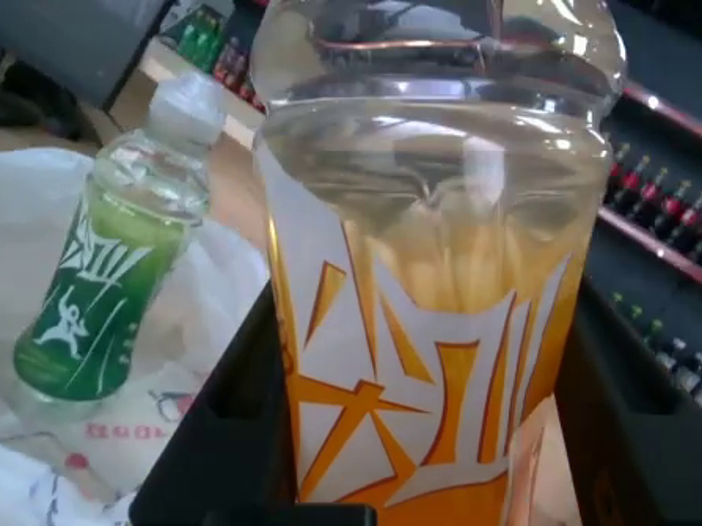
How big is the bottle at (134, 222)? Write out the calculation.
Actual size ≈ 23.2 cm
Edges: (50, 418), (198, 74)
Size in the image = sqrt((198 - 50)^2 + (418 - 74)^2) = 374 px
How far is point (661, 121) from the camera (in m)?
1.883
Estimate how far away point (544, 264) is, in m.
0.082
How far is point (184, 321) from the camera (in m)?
0.437
